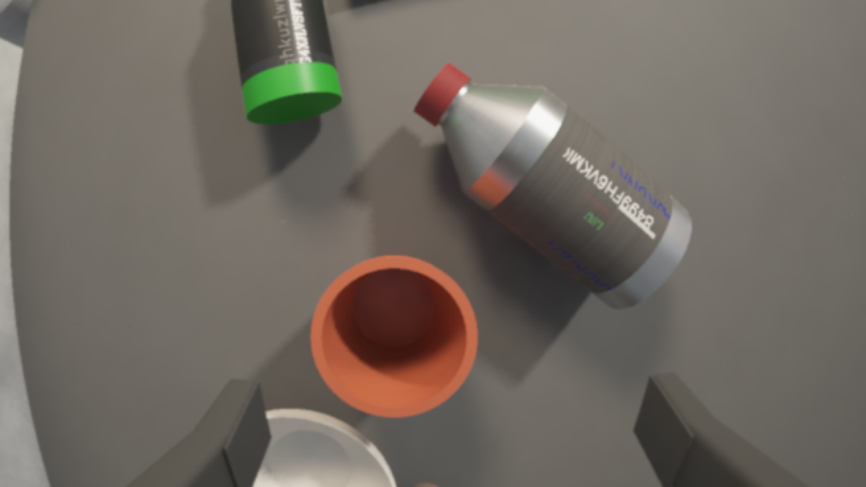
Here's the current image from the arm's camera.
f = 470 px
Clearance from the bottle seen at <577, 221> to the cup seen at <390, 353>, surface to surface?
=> ~3.8 centimetres.
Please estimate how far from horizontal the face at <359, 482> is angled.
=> ~40 degrees.
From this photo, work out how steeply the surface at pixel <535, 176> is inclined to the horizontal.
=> ~23 degrees.
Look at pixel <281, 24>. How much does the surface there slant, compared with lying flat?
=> ~11 degrees.
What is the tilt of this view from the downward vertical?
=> ~5 degrees.
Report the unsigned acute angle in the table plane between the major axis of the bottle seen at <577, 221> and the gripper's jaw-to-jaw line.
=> ~36 degrees.
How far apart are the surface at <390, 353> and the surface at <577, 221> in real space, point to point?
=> ~11.9 centimetres.
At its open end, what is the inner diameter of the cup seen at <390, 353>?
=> ~5.7 centimetres.
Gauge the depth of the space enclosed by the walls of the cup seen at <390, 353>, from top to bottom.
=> ~7.3 centimetres.
